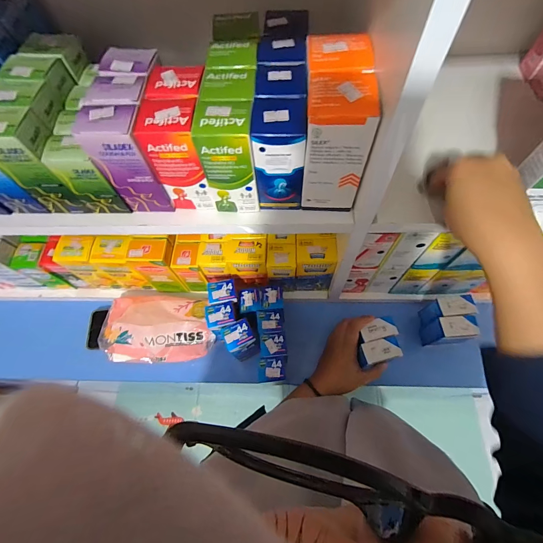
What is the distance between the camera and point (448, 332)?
1.518ft

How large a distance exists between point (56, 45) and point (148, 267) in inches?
11.18

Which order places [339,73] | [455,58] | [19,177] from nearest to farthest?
1. [339,73]
2. [19,177]
3. [455,58]

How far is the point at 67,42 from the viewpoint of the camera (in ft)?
1.02

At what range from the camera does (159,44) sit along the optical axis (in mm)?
510

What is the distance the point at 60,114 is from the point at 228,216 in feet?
0.65

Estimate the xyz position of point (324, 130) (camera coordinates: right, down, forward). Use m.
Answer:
(0.044, -0.117, 0.246)

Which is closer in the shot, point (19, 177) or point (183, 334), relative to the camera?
point (19, 177)

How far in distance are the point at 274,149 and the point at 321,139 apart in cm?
4.2

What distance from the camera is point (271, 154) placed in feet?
0.89

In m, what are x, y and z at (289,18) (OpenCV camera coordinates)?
(0.020, -0.278, 0.328)

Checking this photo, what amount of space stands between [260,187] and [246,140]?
6.5 cm

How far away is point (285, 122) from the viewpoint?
259mm

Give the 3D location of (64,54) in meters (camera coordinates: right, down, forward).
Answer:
(-0.217, -0.228, 0.313)

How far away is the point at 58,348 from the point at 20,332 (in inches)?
5.01

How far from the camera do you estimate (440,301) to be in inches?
18.90

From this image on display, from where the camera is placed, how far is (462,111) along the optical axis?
39.5 centimetres

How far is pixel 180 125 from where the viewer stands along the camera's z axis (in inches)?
10.28

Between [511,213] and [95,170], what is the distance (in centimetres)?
37.5

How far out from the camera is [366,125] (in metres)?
0.24

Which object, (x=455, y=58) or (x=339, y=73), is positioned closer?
(x=339, y=73)

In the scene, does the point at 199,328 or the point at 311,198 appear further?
the point at 199,328

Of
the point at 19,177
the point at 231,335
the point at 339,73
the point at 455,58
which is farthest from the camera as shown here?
the point at 455,58
